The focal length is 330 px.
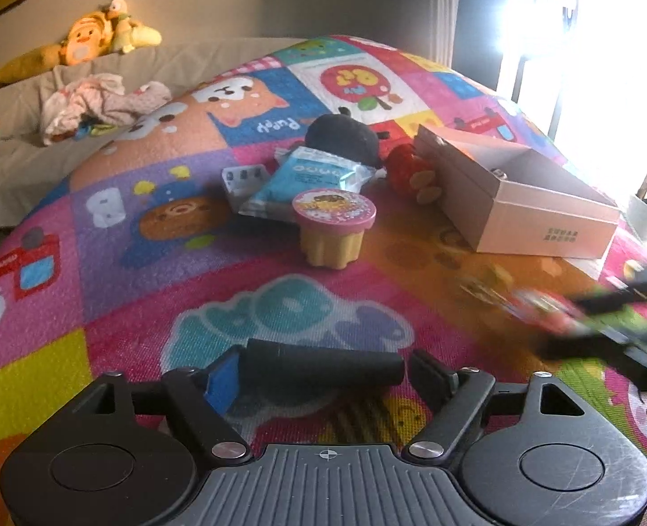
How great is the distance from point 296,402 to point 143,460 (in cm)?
9.6

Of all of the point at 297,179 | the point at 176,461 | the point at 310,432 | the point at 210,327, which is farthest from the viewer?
the point at 297,179

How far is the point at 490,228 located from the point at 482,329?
3.96 inches

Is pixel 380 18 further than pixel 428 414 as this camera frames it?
Yes

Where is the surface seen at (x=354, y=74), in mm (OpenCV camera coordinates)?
(57, -353, 557)

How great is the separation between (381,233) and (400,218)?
0.129 feet

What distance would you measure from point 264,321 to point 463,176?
0.222 meters

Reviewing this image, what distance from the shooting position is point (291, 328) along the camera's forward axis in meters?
0.187

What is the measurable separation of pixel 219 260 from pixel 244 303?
0.048 meters

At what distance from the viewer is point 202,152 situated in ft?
1.175

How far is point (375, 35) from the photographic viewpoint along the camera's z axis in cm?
122.2

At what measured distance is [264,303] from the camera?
0.201 metres

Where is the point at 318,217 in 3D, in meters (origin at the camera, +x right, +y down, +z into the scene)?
(-0.003, -0.028, 0.204)

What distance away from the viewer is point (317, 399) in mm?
145

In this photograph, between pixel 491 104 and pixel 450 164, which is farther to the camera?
pixel 491 104

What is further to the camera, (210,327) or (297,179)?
(297,179)

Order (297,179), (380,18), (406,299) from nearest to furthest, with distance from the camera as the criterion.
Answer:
(406,299)
(297,179)
(380,18)

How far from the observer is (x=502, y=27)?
3.172 ft

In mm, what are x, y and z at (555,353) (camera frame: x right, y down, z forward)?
(102, 39, 118)

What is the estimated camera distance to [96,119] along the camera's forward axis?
83.2 cm

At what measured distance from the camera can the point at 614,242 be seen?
1.106 feet

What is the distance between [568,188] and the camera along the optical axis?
34.7 cm

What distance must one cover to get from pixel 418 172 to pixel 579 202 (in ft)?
0.547
